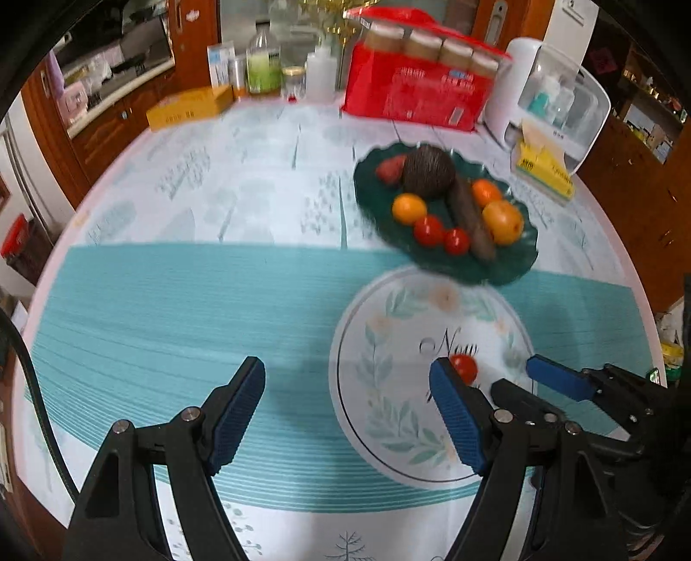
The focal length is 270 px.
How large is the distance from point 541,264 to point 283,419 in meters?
0.343

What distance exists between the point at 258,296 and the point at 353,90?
0.389 m

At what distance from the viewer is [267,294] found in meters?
0.220

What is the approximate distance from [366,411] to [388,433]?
0.078 feet

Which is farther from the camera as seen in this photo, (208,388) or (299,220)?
(299,220)

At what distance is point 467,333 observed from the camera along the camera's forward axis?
219 millimetres

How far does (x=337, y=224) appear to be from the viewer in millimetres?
266

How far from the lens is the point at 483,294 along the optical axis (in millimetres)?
241

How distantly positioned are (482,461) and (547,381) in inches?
5.00

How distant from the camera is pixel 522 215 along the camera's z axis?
0.284 metres

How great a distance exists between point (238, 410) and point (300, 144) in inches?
14.52

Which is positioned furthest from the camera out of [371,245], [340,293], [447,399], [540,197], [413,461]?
[540,197]

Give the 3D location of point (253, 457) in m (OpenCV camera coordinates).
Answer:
(-0.064, 0.117, 0.155)

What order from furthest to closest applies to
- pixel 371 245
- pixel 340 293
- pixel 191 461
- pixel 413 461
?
pixel 371 245 > pixel 340 293 > pixel 413 461 > pixel 191 461

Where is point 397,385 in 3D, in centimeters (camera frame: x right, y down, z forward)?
(4.1, 7.1, 19.2)

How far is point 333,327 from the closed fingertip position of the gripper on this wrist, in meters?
0.081

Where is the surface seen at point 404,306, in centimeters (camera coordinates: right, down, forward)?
(5.2, 1.2, 22.7)

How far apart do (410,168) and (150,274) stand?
296 millimetres

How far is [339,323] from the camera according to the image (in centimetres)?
21.3

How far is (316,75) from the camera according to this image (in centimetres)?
39.0

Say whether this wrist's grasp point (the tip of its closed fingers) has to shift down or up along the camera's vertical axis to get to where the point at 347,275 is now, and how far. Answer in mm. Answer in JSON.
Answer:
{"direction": "up", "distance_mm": 50}

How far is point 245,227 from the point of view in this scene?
0.835 feet

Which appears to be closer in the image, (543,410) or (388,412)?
(543,410)

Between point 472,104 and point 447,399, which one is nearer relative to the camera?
point 447,399

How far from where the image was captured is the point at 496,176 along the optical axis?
14.39 inches

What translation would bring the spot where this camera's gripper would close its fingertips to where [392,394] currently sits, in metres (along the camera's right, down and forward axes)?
(0.037, 0.042, 0.058)

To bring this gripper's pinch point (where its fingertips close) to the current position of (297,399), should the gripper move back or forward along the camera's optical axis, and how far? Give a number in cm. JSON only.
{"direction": "forward", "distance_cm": 5.0}
